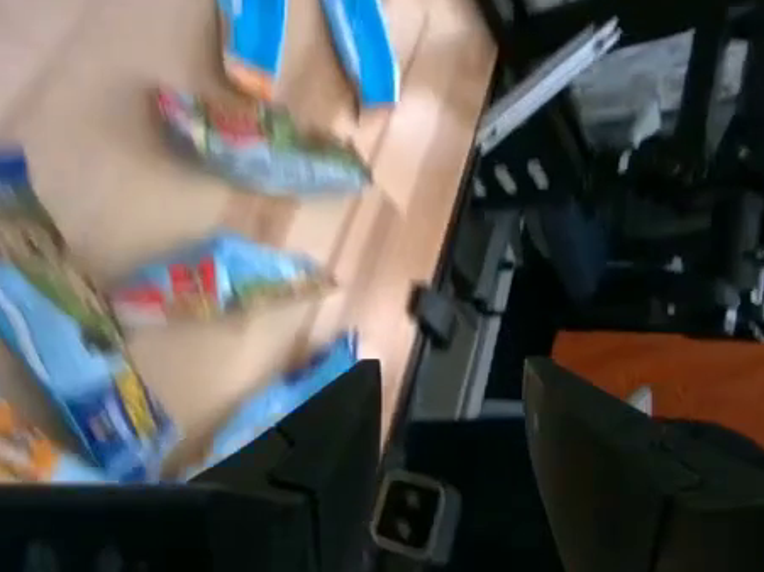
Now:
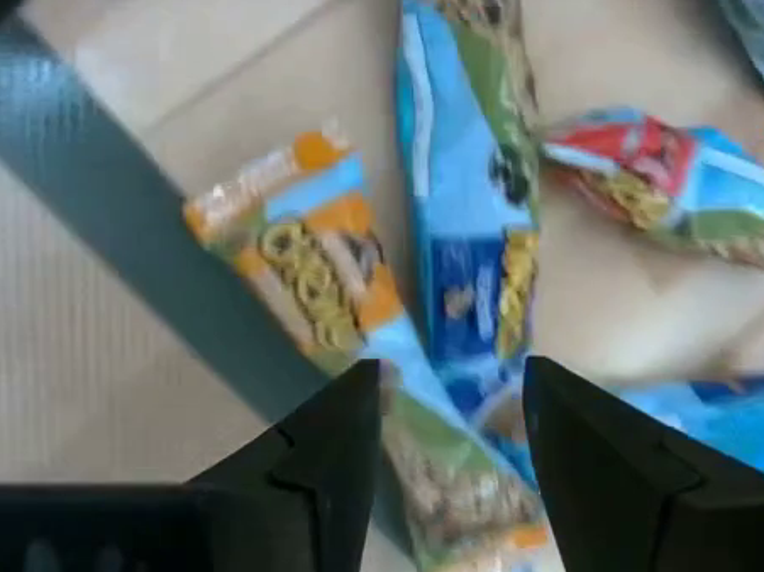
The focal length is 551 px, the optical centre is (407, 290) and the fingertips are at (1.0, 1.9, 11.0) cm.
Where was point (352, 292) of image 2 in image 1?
[19, 466]
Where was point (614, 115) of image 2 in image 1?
[150, 273]
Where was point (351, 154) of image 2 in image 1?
out of view
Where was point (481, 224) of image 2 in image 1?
[93, 377]
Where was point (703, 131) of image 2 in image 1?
[221, 238]
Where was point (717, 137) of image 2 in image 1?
[231, 237]
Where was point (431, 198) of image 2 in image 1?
[51, 376]
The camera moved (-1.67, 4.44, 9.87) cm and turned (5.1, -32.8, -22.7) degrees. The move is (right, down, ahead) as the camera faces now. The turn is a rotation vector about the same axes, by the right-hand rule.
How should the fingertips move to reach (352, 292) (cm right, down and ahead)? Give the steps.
Match in image 1: (19, 466)
Lens distortion: small
Without the rotation = (19, 466) rotated by (-5.1, 32.8, 22.7) degrees = (338, 400)
Parallax in y = 400 − 292 = 108 px
Pixels from centre = 400 − 290 = 110 px
Depth = (focal length × move down − pixels from centre × move ahead) ÷ parallax = (551 × 4.44 − 110 × 9.87) ÷ 108 = (2446.44 − 1085.7) ÷ 108 = 1360.74 ÷ 108 = 12.6 cm
Right of the camera = (x − centre x) × depth ÷ focal length = (352 − 407) × 12.6 ÷ 551 = -1.3 cm
Down from the camera = (y − centre y) × depth ÷ focal length = (292 − 290) × 12.6 ÷ 551 = 0.0 cm
From the fingertips = (right, down, depth) − fingertips = (-1.3, 0.0, 12.6) − (1.0, 1.9, 11.0) = (-2.3, -1.9, 1.6) cm
Would the fingertips close on that exact spot? no
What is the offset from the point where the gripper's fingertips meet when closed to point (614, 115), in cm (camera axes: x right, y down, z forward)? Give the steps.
Match in image 1: (150, 273)
Lens distortion: small
Without the rotation = (150, 273) rotated by (-5.1, 32.8, 22.7) degrees = (490, 292)
Parallax in y = 292 − 115 = 177 px
Pixels from centre = 292 − 290 = 2 px
Depth = (focal length × move down − pixels from centre × move ahead) ÷ parallax = (551 × 4.44 − 2 × 9.87) ÷ 177 = (2446.44 − 19.74) ÷ 177 = 2426.7 ÷ 177 = 13.7 cm
Right of the camera = (x − centre x) × depth ÷ focal length = (614 − 407) × 13.7 ÷ 551 = 5.1 cm
Down from the camera = (y − centre y) × depth ÷ focal length = (115 − 290) × 13.7 ÷ 551 = -4.4 cm
From the fingertips = (right, down, depth) − fingertips = (5.1, -4.4, 13.7) − (1.0, 1.9, 11.0) = (4.1, -6.3, 2.7) cm
Would the fingertips close on that exact spot? no
